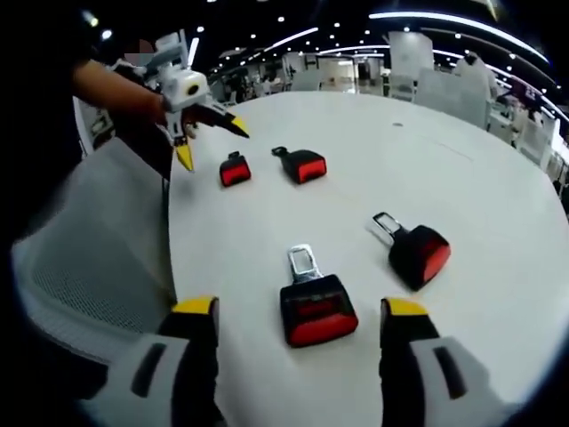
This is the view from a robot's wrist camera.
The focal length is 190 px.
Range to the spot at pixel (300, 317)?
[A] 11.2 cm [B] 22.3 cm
[A] 11.2 cm
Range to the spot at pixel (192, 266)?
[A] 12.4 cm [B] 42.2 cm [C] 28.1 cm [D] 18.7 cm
[D] 18.7 cm
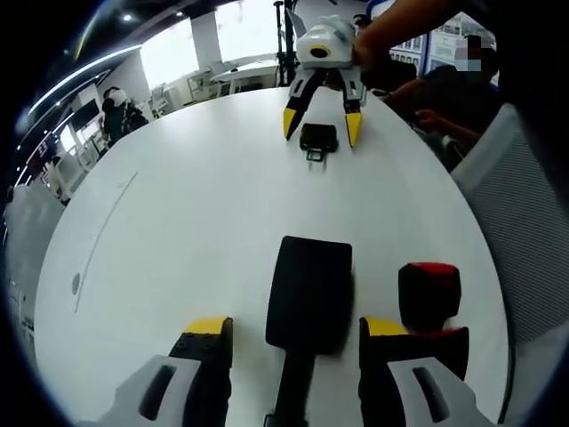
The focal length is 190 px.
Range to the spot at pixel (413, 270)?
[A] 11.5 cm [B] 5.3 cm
[A] 11.5 cm
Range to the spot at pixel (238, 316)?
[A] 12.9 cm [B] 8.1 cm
[A] 12.9 cm
